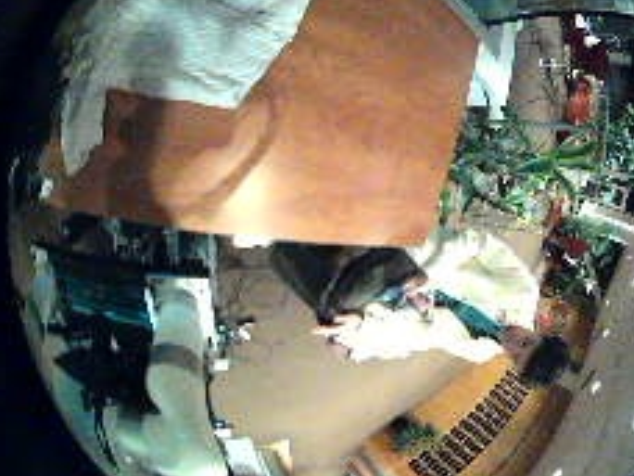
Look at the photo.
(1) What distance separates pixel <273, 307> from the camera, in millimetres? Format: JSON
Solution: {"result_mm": 1333}
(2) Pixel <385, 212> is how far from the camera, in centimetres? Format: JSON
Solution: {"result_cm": 40.6}
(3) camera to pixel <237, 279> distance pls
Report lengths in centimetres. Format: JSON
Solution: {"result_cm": 118.4}
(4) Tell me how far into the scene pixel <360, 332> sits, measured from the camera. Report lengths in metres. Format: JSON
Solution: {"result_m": 0.758}
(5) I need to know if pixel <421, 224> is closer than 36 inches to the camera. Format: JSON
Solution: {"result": true}
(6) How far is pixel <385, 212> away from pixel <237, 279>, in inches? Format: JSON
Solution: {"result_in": 39.9}
